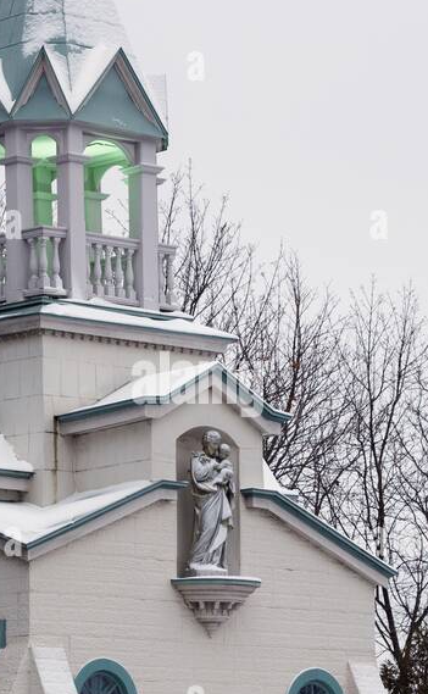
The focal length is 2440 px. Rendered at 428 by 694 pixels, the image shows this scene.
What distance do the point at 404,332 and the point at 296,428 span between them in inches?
123

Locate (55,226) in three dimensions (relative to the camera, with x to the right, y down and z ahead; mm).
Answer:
(-2031, -1545, 31351)

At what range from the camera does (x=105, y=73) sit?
1242 inches

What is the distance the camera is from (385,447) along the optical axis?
4758 centimetres

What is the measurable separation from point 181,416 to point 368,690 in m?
4.46

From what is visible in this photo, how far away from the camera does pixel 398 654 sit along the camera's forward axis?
140ft

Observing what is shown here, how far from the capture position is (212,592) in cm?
2914

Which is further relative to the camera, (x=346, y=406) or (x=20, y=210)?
(x=346, y=406)

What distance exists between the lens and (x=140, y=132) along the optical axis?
31.9m

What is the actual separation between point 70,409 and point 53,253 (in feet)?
6.81

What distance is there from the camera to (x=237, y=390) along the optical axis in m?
30.0

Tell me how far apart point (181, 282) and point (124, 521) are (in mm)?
20568

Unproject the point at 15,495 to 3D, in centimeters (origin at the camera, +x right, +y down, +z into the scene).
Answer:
(-247, 185, 3025)

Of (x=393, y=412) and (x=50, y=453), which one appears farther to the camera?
(x=393, y=412)

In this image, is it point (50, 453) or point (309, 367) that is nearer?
point (50, 453)

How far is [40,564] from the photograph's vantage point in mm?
27896

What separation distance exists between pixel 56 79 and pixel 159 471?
5384 mm

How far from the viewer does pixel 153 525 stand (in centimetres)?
2914

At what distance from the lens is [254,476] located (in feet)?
99.5

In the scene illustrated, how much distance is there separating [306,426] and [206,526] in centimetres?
1872

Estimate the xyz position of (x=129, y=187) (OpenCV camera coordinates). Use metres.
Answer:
(-1.11, -2.11, 32.32)
